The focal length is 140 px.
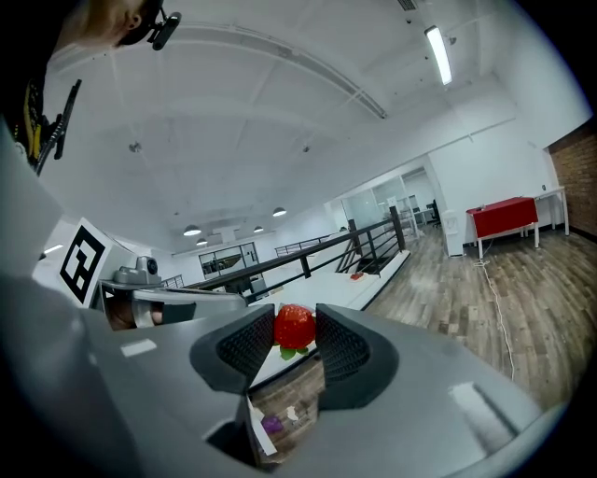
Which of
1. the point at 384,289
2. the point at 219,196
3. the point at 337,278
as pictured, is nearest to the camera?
the point at 337,278

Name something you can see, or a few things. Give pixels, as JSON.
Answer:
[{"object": "strawberry", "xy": [295, 330]}]

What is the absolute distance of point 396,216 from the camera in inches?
122.95

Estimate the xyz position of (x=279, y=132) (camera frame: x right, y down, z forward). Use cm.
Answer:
(-45.0, -250.8, 289.6)

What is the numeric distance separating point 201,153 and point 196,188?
1.474m

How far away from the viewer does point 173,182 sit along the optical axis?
3123 millimetres

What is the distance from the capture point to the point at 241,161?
137.47 inches

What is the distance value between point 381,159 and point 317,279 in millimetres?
3554

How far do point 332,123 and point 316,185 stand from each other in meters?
2.288

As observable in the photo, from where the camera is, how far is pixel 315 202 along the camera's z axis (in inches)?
207.82

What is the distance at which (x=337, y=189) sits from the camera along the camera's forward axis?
171.88 inches

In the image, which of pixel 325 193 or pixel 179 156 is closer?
pixel 179 156

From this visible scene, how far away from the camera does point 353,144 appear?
3461mm

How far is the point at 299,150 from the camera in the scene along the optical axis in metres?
3.754

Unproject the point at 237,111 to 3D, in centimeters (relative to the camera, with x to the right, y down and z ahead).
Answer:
(-116.8, -241.1, 204.4)

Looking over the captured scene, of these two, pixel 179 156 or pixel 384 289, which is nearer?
pixel 384 289

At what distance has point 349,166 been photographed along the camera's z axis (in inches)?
149.22

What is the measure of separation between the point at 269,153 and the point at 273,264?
3.541 meters
